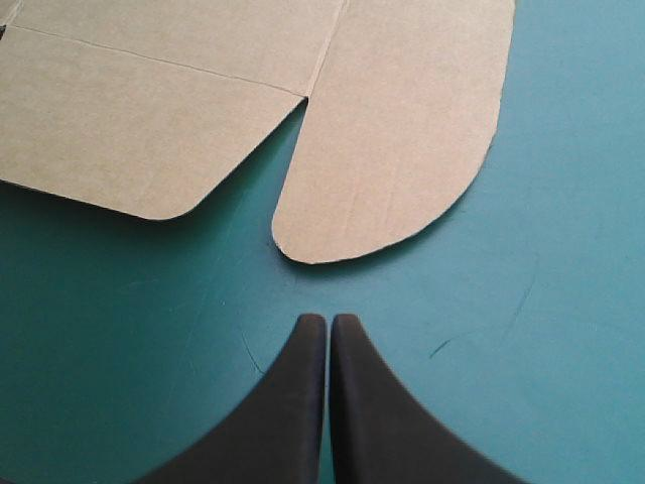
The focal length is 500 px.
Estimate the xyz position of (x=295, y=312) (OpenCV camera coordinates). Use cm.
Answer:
(-1.1, 4.1, 21.7)

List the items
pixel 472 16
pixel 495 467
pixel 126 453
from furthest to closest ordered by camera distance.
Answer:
pixel 472 16, pixel 126 453, pixel 495 467

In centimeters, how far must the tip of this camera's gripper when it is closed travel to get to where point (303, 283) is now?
10.3

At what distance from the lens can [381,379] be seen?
8.8cm

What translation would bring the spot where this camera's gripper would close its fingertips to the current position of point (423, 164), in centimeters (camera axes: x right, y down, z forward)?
(4.8, -5.8, 11.7)

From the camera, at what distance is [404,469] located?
0.203 feet

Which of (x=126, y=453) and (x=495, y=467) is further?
(x=126, y=453)

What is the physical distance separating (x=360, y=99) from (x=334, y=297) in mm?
104

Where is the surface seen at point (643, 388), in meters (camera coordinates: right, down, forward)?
(0.128, 0.067, 0.199)

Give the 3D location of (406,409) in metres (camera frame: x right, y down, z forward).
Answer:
(0.013, 0.030, 0.079)

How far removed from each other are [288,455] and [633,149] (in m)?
0.241

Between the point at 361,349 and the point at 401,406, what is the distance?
0.065 feet

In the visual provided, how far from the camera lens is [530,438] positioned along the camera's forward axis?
19.2cm

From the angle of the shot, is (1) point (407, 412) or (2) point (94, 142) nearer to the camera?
(1) point (407, 412)

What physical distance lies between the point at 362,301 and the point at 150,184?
113mm

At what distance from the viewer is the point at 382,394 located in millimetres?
83

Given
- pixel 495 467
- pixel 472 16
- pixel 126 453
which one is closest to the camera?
pixel 495 467

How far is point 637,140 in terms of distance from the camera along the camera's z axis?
0.242 metres

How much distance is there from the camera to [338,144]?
24.5cm

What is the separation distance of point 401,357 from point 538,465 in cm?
6.3

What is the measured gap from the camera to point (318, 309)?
21.6 cm

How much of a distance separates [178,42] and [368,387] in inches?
9.43

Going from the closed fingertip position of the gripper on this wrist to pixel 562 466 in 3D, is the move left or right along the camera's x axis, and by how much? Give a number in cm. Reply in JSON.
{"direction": "right", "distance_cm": 8.9}

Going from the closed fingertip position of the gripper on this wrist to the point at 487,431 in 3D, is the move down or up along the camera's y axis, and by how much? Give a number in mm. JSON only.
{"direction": "down", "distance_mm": 51}

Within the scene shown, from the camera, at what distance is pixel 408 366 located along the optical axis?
20.7cm

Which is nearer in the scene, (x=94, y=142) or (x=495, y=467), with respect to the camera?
(x=495, y=467)

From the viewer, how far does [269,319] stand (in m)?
0.220
